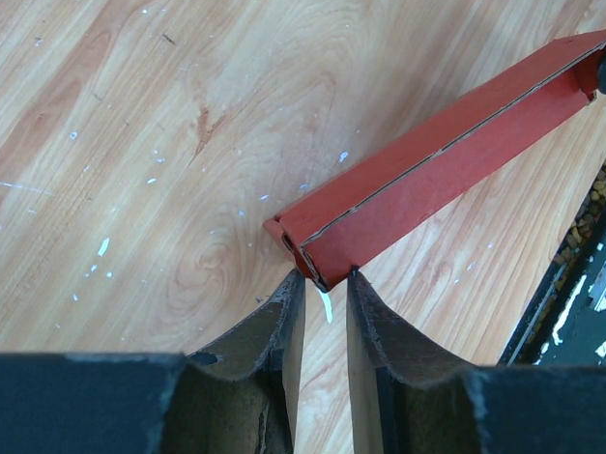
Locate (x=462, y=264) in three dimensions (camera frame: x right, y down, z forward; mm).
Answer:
(89, 21, 228)

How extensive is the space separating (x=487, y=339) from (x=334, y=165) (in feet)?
0.43

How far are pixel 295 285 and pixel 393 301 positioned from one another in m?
0.11

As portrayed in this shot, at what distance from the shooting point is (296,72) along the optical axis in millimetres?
217

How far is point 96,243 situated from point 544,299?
247 mm

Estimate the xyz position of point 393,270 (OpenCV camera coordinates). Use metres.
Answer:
(0.049, 0.024, 0.222)

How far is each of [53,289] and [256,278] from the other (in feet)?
0.30

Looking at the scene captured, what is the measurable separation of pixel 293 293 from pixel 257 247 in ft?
0.32

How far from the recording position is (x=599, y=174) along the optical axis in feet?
0.81

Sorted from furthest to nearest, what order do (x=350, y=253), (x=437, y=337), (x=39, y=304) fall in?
(x=437, y=337) > (x=39, y=304) > (x=350, y=253)

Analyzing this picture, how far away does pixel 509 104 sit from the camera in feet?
0.44

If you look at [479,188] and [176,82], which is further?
[479,188]

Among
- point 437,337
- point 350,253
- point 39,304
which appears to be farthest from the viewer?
point 437,337

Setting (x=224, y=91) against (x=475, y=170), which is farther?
(x=224, y=91)

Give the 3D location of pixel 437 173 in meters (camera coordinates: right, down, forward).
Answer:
(0.045, -0.018, 0.138)

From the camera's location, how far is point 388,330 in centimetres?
9.0

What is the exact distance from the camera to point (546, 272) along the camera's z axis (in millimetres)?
240

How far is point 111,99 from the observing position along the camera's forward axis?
20.5cm

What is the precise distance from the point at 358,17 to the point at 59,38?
0.481 ft

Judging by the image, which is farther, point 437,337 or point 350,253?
point 437,337

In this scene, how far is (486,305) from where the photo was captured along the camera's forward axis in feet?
0.75

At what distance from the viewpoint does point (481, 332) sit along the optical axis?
229 millimetres

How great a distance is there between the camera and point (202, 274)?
209mm
